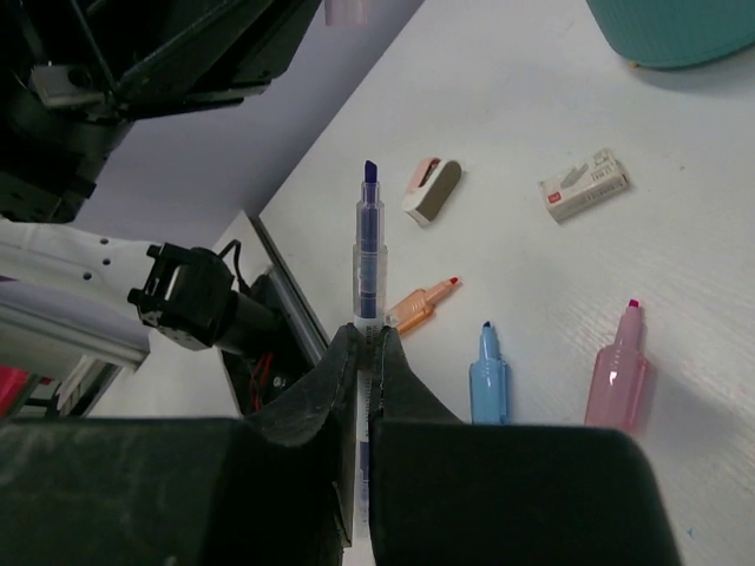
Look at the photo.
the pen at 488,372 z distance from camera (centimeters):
31.3
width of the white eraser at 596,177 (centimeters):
3.2
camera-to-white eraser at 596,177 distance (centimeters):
32.0
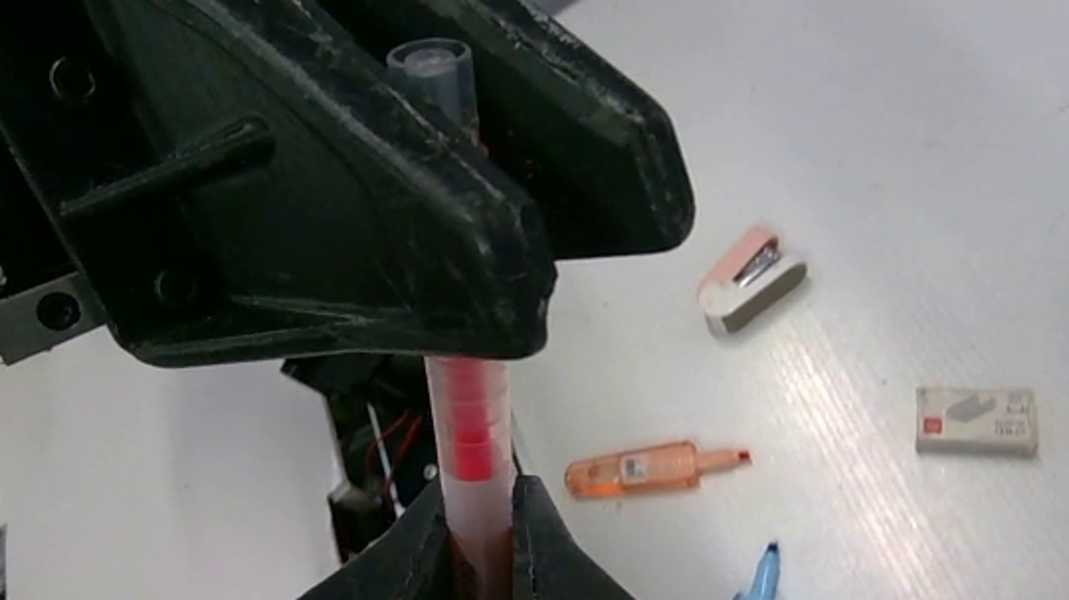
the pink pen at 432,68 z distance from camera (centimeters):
8.2
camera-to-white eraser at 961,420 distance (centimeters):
39.7
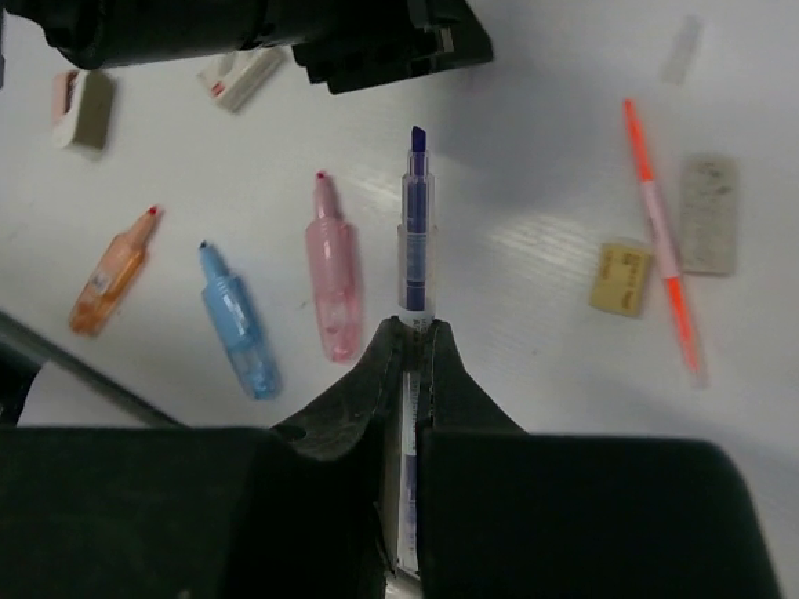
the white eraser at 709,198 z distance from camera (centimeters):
25.0
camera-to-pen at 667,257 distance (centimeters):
25.8
